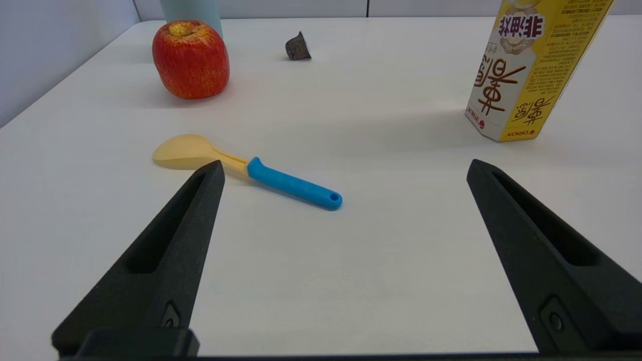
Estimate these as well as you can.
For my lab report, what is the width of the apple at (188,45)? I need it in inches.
2.9 inches.
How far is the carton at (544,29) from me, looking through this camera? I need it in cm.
23.2 centimetres.
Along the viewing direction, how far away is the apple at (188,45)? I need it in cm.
31.9 centimetres.
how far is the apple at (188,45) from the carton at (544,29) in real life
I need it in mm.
309 millimetres.
